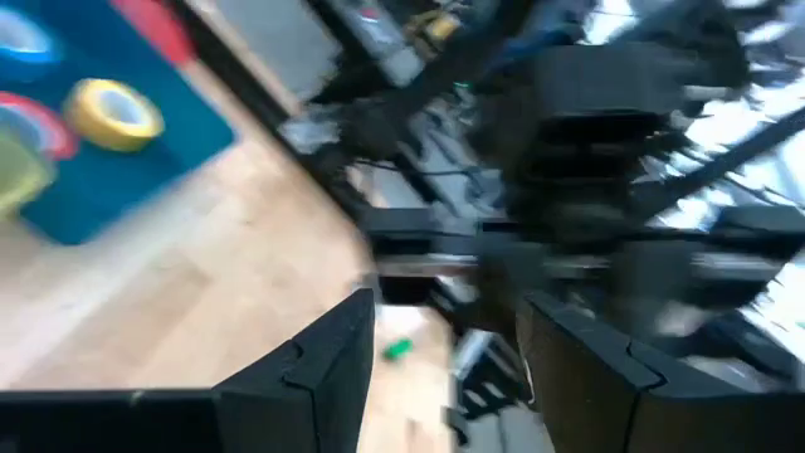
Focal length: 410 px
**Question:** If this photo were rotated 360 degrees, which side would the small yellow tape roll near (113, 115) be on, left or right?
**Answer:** Left

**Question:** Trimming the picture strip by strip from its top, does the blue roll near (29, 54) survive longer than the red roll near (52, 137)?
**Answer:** No

